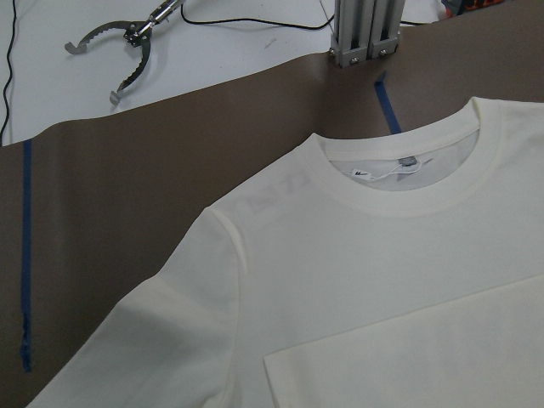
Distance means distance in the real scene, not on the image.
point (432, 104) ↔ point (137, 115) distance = 12.8 inches
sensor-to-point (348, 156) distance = 15.7 inches
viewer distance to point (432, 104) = 16.1 inches
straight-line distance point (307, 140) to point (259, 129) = 2.1 inches
